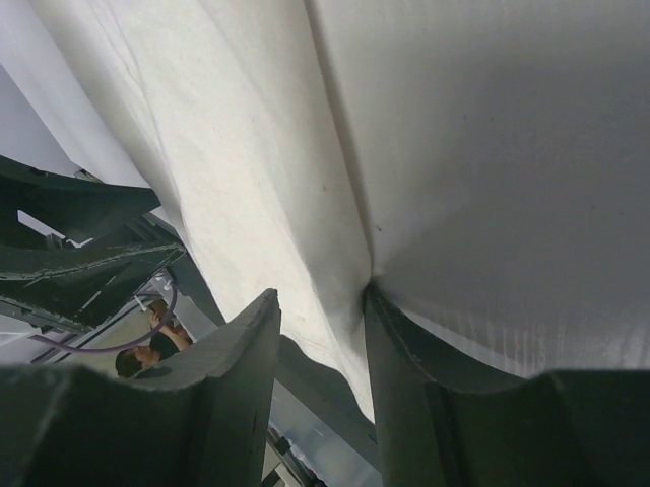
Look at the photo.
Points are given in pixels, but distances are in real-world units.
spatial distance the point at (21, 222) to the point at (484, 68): 31.7cm
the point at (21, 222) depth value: 27.5cm
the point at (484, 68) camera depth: 6.9cm
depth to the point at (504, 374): 6.8cm
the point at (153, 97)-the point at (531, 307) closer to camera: the point at (531, 307)
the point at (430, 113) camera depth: 8.2cm
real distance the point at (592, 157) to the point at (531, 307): 4.1cm
